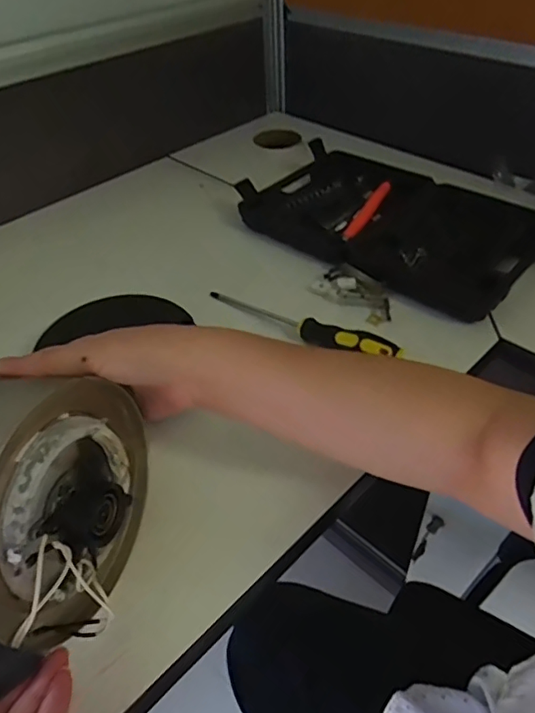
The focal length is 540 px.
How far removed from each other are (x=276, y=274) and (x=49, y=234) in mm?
444

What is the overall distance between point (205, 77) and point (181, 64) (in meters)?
0.046

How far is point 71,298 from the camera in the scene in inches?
29.13

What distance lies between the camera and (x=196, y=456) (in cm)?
43.4

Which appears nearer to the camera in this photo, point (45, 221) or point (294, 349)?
point (294, 349)

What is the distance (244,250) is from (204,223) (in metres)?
0.093

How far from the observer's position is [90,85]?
2.772 ft

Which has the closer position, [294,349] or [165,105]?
[294,349]

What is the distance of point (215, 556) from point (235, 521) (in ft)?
0.100

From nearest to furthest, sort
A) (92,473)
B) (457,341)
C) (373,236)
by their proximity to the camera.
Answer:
(92,473) < (457,341) < (373,236)

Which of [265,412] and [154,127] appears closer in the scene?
[265,412]

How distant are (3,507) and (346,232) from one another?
1.576 feet

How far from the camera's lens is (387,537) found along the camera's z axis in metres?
1.018

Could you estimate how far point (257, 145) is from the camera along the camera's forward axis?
0.877 meters

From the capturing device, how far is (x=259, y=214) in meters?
0.684

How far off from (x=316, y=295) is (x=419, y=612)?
39.3 centimetres

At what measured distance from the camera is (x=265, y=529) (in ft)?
1.364

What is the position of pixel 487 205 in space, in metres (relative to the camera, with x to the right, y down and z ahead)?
(0.267, -0.182, 0.656)

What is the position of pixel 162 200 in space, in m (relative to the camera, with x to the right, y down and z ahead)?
(-0.154, -0.228, 0.801)

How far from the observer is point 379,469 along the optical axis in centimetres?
37.0

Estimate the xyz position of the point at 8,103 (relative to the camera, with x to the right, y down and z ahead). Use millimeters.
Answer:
(-353, -344, 749)

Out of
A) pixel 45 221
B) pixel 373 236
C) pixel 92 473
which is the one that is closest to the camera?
pixel 92 473

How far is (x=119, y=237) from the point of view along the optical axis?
0.794 meters
